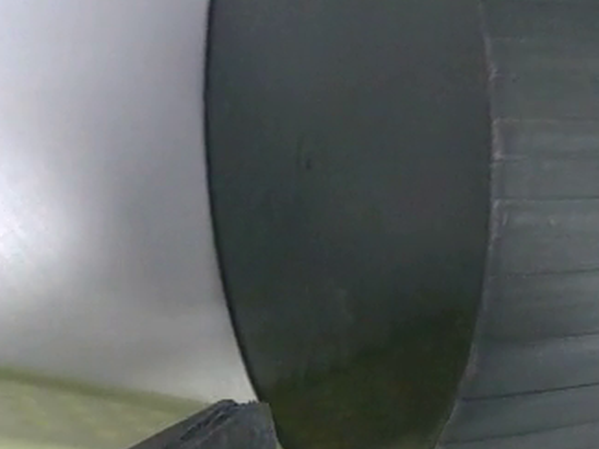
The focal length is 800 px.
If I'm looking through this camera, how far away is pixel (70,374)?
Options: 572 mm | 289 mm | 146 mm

289 mm

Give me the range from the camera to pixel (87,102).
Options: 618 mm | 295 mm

295 mm

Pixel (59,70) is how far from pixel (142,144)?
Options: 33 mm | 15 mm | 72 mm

33 mm

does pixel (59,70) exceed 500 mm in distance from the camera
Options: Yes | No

No

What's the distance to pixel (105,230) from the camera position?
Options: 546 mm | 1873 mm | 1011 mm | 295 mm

295 mm

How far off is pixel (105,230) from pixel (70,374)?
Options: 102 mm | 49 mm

49 mm

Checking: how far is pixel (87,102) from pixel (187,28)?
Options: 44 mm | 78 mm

44 mm

